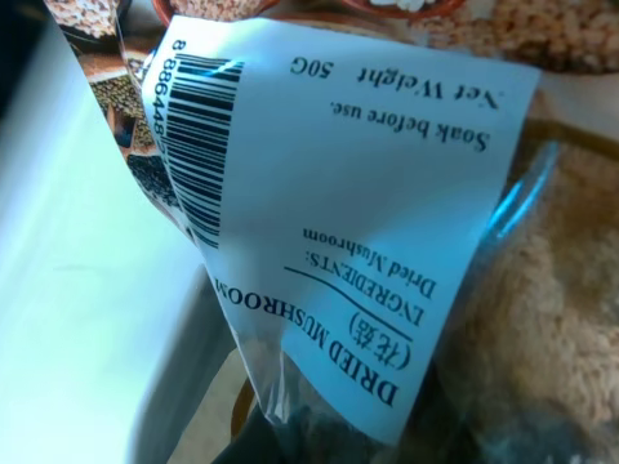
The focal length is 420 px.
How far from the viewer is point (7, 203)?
0.369 metres

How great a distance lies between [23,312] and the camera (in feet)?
1.188

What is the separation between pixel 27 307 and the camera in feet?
1.188

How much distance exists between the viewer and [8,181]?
0.370 m

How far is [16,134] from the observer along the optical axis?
1.217 feet

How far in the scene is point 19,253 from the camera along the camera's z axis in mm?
363

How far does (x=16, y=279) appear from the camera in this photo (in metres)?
0.363

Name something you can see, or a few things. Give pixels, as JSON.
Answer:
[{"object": "dried mushroom packet", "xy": [355, 245]}]
